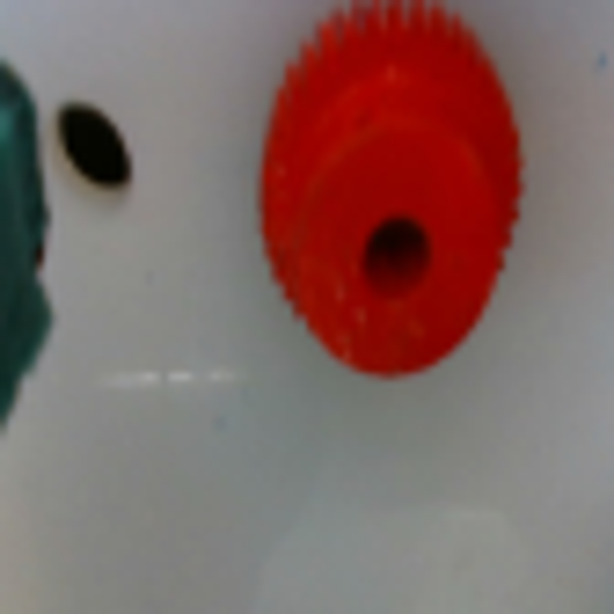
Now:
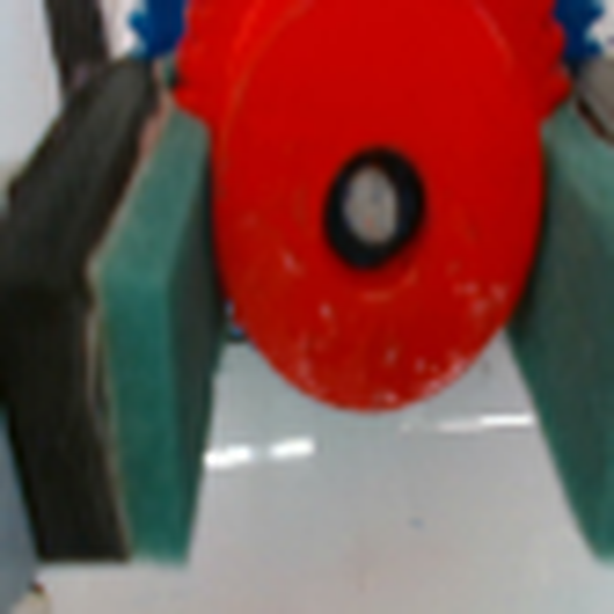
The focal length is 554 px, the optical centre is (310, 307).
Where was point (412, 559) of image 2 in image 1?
out of view
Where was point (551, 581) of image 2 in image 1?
out of view
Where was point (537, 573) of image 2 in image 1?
out of view
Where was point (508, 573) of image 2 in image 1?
out of view
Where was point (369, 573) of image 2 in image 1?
out of view
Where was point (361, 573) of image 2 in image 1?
out of view
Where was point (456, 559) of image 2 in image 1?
out of view
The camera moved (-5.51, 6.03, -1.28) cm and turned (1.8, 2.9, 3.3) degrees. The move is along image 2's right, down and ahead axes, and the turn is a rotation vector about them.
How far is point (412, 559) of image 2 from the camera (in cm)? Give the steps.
Same point in image 1: out of view, so can't triangulate
Estimated depth ~ 38.9 cm
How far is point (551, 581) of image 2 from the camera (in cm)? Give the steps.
Same point in image 1: out of view, so can't triangulate
Estimated depth ~ 40.0 cm
